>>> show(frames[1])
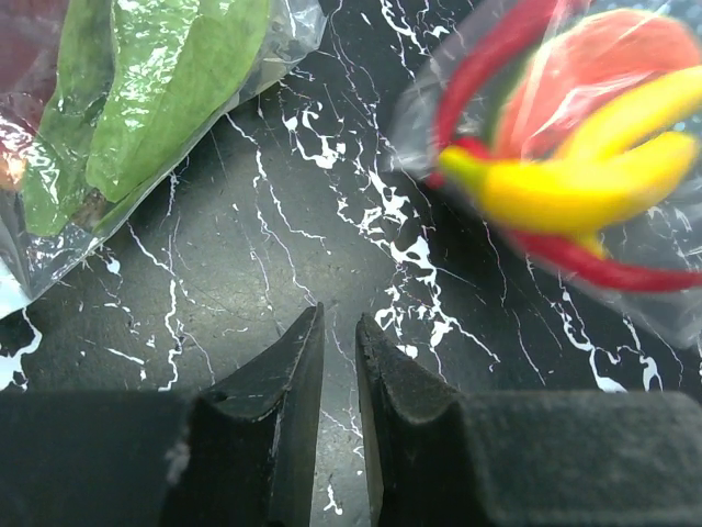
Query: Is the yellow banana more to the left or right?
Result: right
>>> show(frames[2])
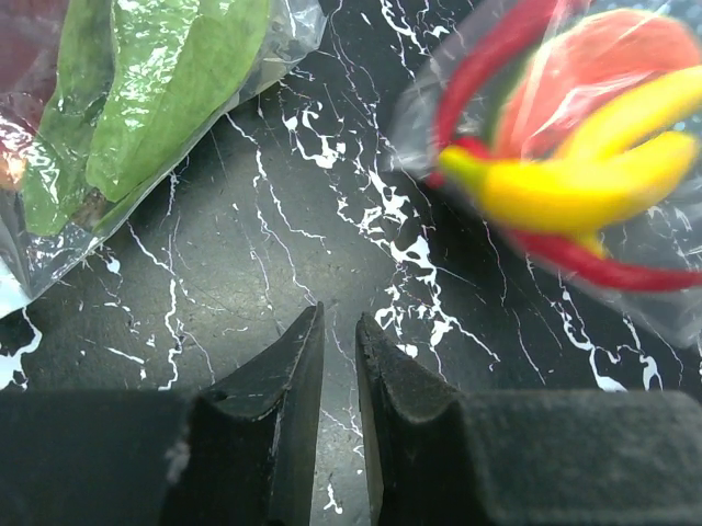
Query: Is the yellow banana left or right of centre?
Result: right
